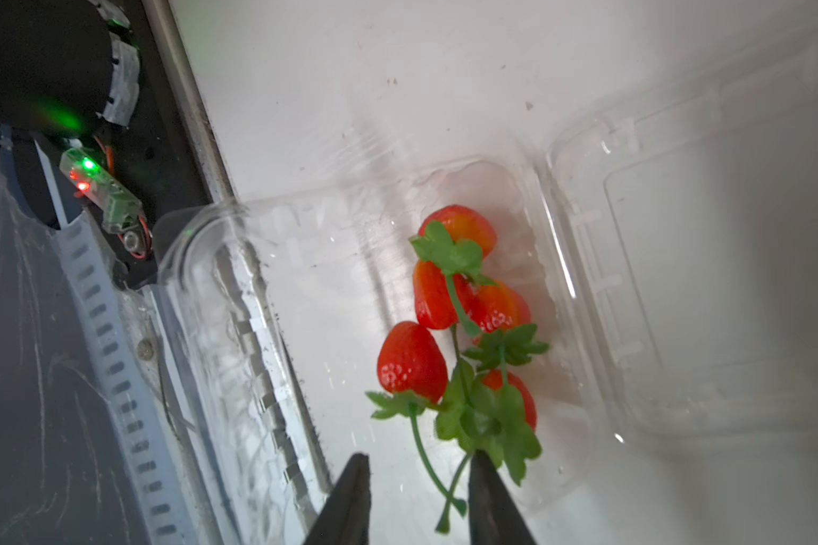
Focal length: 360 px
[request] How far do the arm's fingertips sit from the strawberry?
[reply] roughly 2.9 centimeters
